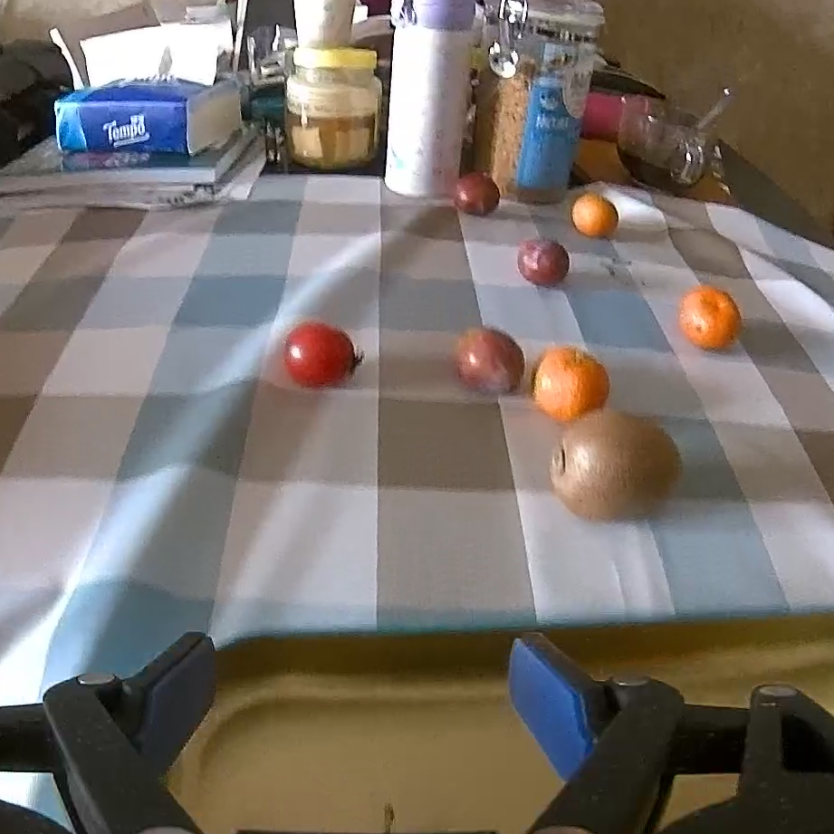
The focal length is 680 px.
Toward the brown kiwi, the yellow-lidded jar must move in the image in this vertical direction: down.
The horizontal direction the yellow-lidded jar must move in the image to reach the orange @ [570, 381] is right.
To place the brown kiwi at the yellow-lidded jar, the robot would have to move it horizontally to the left in the image.
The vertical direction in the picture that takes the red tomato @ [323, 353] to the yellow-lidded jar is up.
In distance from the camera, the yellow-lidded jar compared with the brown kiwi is farther.
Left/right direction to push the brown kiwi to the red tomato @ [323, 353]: left.
